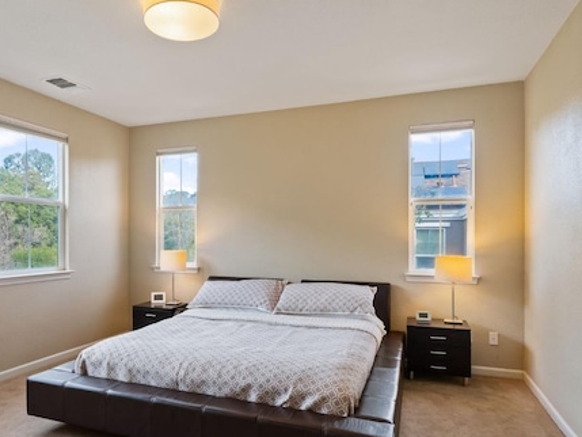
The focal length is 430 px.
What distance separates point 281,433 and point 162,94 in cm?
324

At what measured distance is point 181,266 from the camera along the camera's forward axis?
452 cm

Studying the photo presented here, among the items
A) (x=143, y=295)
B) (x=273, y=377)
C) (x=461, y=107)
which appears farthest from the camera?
(x=143, y=295)

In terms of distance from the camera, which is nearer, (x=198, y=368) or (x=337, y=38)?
(x=198, y=368)

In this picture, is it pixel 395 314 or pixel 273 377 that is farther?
pixel 395 314

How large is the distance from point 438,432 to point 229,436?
4.79 feet

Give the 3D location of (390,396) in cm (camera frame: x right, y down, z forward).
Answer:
(53, 98, 239)

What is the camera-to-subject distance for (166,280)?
4.99 metres

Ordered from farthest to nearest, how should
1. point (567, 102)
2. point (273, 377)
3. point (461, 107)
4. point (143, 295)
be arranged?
1. point (143, 295)
2. point (461, 107)
3. point (567, 102)
4. point (273, 377)

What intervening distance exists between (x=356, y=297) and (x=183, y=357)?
1.83m

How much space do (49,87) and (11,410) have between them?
9.08 feet

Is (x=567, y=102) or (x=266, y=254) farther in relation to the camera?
(x=266, y=254)

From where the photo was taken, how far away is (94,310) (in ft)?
14.7

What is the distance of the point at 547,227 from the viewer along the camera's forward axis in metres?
3.40

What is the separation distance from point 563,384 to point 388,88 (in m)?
2.71

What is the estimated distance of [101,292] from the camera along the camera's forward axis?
4613 mm

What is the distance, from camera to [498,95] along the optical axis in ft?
13.8

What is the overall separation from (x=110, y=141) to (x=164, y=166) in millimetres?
688

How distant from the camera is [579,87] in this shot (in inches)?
112

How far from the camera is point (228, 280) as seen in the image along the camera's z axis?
14.9ft

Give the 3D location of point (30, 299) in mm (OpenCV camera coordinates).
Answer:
(-2426, 750, 3667)

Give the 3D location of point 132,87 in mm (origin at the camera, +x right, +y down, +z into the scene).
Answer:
(-1472, -1204, 3846)

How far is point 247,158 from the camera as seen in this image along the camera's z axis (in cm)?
478
